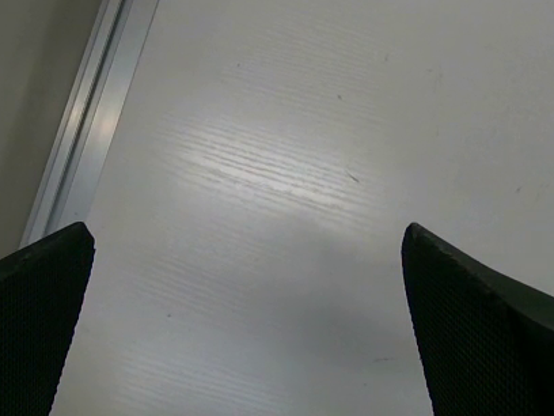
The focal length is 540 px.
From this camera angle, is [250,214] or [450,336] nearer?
[450,336]

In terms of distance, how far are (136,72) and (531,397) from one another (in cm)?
36.3

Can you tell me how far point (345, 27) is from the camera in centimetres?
38.1

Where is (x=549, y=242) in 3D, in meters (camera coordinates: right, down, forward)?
(0.188, 0.024, 0.373)

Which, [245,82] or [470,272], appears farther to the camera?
[245,82]

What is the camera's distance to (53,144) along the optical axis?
15.46 inches

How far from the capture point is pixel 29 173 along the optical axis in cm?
39.3

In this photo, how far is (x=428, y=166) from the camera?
377 mm

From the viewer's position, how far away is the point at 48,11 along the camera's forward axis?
0.39 meters

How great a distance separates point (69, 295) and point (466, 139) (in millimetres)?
314

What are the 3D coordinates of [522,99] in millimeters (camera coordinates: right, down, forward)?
(174, -77, 375)

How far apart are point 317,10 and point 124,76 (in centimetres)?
15.1

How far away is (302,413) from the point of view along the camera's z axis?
1.241 ft

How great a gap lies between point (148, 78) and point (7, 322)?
1.026 feet

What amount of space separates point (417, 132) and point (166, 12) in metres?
0.20

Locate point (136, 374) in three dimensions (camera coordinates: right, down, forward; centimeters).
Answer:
(-10.0, 11.7, 38.3)

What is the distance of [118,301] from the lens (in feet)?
1.26

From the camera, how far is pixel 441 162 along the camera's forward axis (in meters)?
0.38

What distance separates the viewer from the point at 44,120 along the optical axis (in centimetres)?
39.2

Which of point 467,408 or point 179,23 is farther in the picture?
point 179,23

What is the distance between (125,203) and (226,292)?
0.10m
